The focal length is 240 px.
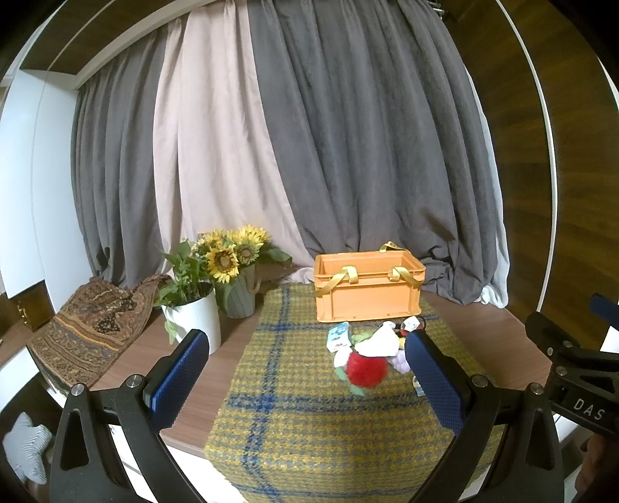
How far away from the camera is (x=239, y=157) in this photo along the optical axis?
0.68 metres

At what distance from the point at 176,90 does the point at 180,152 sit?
259mm

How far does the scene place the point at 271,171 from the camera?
748 mm

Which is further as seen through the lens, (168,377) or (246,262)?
(246,262)

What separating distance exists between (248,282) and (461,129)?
75.7 centimetres

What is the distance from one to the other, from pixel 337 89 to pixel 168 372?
79.5 cm

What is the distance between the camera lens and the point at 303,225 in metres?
0.77

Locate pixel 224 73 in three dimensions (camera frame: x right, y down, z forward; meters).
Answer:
(-0.277, -0.638, 0.577)

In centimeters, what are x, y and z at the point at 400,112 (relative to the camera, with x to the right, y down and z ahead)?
(28.6, -45.4, 57.4)

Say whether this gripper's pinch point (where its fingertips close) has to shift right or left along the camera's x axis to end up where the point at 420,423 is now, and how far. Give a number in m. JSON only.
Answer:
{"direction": "right", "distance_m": 0.181}

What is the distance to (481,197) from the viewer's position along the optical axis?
0.51 m

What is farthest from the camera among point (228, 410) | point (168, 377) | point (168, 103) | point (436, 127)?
point (168, 103)

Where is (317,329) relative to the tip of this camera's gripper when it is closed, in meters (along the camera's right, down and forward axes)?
(0.029, 0.135, 0.466)

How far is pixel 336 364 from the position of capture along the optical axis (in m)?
0.44

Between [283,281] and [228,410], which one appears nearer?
[228,410]

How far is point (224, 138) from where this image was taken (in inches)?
26.22

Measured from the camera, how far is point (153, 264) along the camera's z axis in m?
0.84

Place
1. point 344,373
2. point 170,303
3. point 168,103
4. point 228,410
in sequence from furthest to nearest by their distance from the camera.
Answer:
point 168,103 > point 170,303 > point 344,373 > point 228,410

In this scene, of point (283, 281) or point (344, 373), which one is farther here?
point (283, 281)

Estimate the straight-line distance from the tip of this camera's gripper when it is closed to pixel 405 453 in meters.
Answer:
0.30

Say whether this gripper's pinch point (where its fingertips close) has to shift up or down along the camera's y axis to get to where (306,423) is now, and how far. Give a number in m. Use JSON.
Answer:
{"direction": "down", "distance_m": 0.224}

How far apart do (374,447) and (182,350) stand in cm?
32.8

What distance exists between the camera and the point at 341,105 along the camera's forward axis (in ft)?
2.02

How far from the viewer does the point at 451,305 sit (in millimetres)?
624

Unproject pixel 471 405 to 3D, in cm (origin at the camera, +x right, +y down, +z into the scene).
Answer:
(5.4, 4.6, 5.3)

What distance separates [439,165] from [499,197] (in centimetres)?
21.6

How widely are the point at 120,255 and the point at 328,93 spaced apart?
103.2 centimetres
